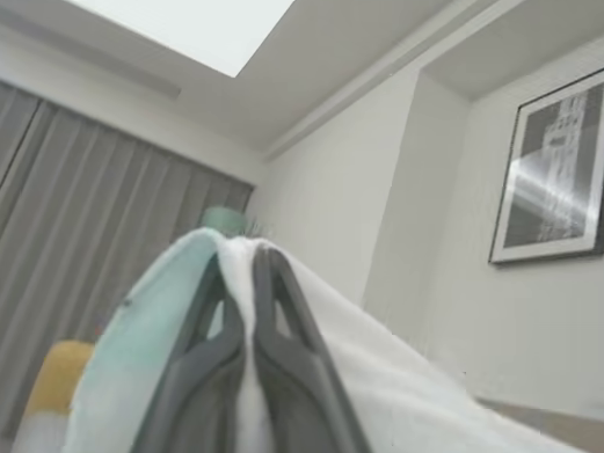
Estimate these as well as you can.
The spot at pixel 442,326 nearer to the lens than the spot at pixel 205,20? Yes.
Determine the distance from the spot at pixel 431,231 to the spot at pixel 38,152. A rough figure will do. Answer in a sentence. The estimated distance from the spot at pixel 38,152 to the spot at pixel 431,231 is 8 feet.
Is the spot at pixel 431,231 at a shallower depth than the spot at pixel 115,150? Yes.
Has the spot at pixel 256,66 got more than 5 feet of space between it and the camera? Yes.
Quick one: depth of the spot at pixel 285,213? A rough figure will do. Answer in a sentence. The image puts the spot at pixel 285,213 at a depth of 11 feet.
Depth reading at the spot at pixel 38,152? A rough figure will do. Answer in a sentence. The spot at pixel 38,152 lies at roughly 11 feet from the camera.
